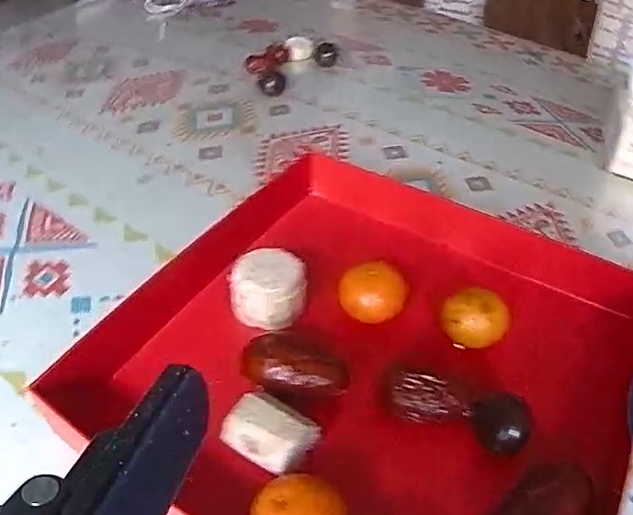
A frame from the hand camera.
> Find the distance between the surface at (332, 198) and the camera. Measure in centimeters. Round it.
38 cm
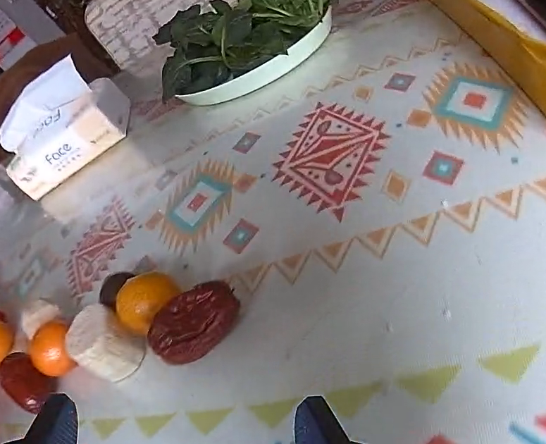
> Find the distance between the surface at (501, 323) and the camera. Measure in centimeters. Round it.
14 cm
